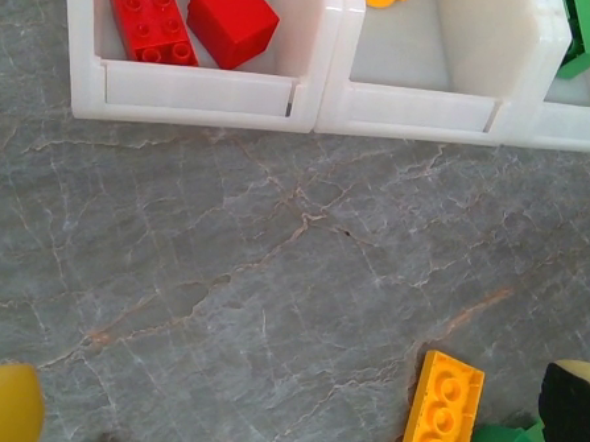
[request] For a loop over y counting down from height-1 in top-left-origin pixel coordinates, which is reached first, the red lego at pixel (234, 21) or the orange lego at pixel (436, 441)?
[reply] the orange lego
[request] To set a cup at the far left of the pair in the image, next to which object should it go, the red lego at pixel (234, 21) or the orange lego at pixel (436, 441)?
[reply] the red lego
[request] To back off from the orange lego at pixel (436, 441), should the gripper head right or left in the camera's view?
[reply] left
[request] Viewing this photo on a small screen that starts at the top and scrolls down, which of the red lego at pixel (234, 21) or the orange lego at pixel (436, 441) comes into view first?
[reply] the red lego
